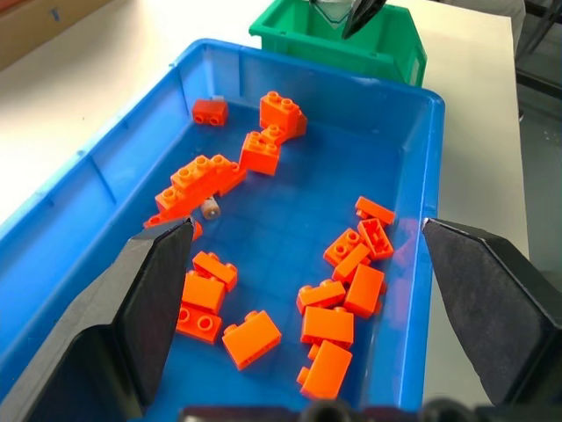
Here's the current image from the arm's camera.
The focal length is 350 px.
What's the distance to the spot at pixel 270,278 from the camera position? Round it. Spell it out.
twenty-three centimetres
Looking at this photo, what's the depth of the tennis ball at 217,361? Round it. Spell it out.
tennis ball not found
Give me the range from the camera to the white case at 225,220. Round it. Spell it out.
white case not visible
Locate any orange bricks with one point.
329,325
